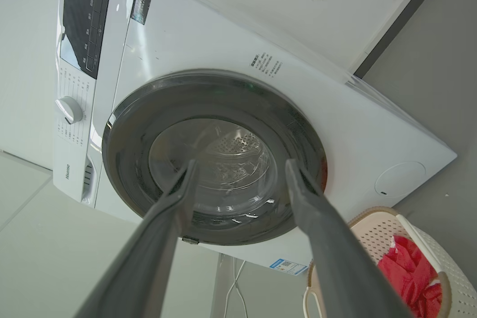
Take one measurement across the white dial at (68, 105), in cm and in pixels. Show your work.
True size ≈ 5.4 cm
Edge pixels: (63, 97), (78, 121)
Size in the image = sqrt((78 - 63)^2 + (121 - 97)^2) = 28 px
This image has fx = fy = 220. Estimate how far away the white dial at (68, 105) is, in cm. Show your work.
Depth = focal length * true size / size in the image = 220 * 5.4 / 28 = 42.4 cm
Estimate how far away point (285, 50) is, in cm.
36.3
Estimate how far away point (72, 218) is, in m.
1.170
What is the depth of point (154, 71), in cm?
39.6
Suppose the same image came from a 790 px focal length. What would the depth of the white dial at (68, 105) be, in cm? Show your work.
Depth = focal length * true size / size in the image = 790 * 5.4 / 28 = 152.4 cm
